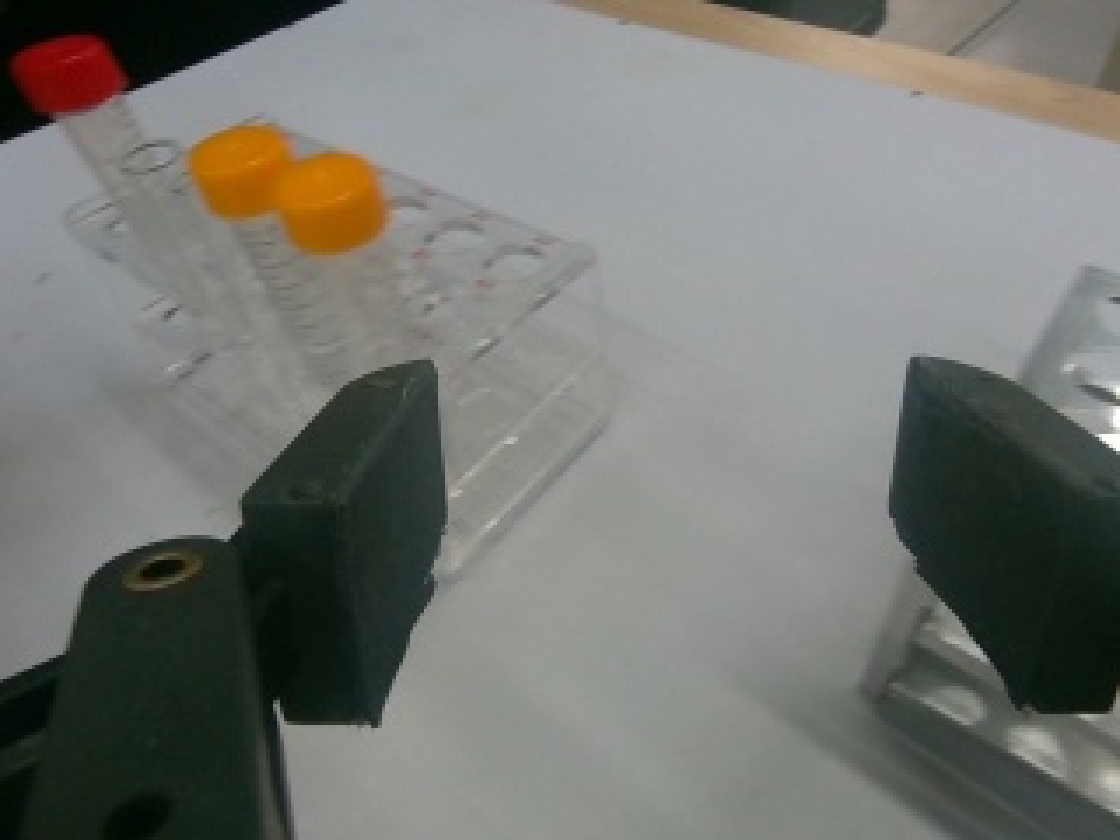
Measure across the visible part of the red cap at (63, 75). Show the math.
True size ≈ 2.2 cm
Edge pixels: (24, 89), (113, 59)
Size in the image = √((113 − 24)² + (89 − 59)²) = 94 px
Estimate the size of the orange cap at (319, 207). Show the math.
True size ≈ 1.9 cm
Edge pixels: (285, 220), (377, 186)
Size in the image = √((377 − 285)² + (220 − 186)²) = 98 px
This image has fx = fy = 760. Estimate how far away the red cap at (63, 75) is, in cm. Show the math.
Depth = focal length × true size / size in the image = 760 × 2.2 / 94 = 17.8 cm
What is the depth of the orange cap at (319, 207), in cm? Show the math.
Depth = focal length × true size / size in the image = 760 × 1.9 / 98 = 14.7 cm
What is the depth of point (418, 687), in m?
0.205
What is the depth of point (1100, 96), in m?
0.443
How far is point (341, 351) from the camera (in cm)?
19.0
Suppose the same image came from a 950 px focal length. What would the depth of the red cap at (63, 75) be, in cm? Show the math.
Depth = focal length × true size / size in the image = 950 × 2.2 / 94 = 22.2 cm
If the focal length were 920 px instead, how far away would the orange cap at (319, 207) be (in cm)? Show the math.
Depth = focal length × true size / size in the image = 920 × 1.9 / 98 = 17.8 cm
